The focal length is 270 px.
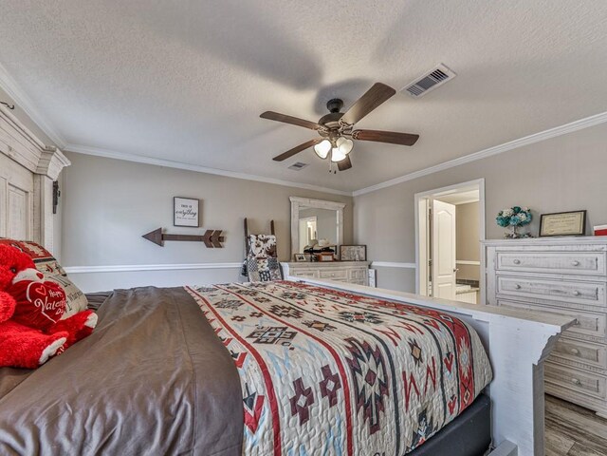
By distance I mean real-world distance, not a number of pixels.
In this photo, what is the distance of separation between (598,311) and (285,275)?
3.35 meters

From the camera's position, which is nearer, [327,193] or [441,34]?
[441,34]

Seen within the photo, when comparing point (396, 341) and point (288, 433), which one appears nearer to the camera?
point (288, 433)

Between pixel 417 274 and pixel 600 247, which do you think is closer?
pixel 600 247

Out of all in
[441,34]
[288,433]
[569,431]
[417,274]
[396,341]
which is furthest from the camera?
[417,274]

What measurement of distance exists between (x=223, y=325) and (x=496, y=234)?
10.5 feet

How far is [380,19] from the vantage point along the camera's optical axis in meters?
1.42

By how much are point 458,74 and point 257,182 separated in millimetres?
3131

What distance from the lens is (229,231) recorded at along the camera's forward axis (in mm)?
4125

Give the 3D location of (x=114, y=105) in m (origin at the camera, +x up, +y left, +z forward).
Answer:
(1.01, 1.56, 2.27)

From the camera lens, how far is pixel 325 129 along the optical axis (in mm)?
2156

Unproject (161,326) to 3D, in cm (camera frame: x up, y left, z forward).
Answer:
(-42, 60, 117)

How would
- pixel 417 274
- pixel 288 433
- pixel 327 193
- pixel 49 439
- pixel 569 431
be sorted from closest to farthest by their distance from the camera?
pixel 49 439, pixel 288 433, pixel 569 431, pixel 417 274, pixel 327 193

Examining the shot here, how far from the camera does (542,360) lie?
1.18 m

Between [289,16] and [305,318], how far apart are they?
151 centimetres

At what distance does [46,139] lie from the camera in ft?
8.96

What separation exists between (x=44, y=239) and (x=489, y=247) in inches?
166

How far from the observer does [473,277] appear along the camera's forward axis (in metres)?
5.43

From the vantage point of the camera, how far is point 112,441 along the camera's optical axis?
58 cm

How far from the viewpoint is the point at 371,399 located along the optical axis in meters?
0.90

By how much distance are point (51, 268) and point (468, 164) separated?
160 inches

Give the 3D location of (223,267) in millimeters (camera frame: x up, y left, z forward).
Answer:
(-581, 1183, 4047)

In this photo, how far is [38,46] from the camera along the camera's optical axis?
1.61 m
